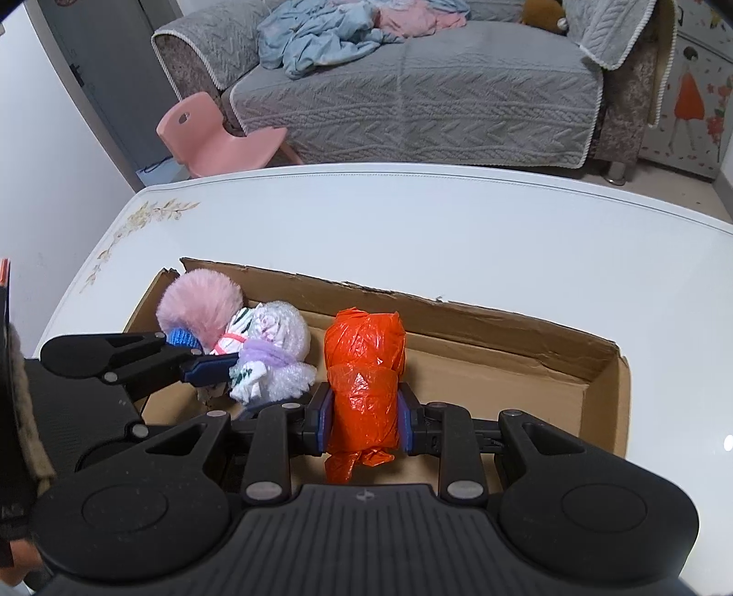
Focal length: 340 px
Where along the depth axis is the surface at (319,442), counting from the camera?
3.7 inches
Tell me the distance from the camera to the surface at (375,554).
1.7 inches
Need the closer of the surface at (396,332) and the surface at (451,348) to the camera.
the surface at (396,332)
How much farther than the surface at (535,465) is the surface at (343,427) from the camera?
2.2 inches
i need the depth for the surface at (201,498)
2.0 inches
